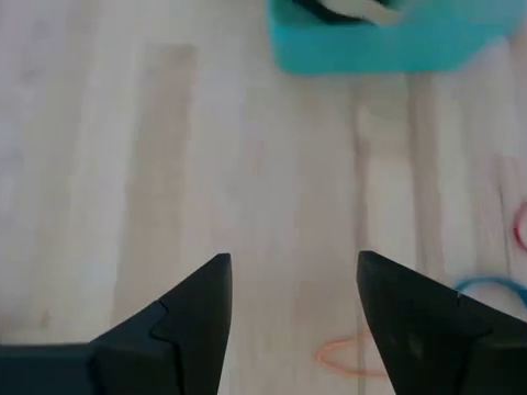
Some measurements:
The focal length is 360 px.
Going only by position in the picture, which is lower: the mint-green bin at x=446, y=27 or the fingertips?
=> The fingertips.
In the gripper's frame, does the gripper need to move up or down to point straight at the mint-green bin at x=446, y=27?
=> Up.
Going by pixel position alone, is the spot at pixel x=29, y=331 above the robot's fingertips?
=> No.
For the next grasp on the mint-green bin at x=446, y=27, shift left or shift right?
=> Right.
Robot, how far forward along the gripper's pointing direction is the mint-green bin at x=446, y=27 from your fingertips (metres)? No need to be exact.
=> Approximately 0.18 metres.
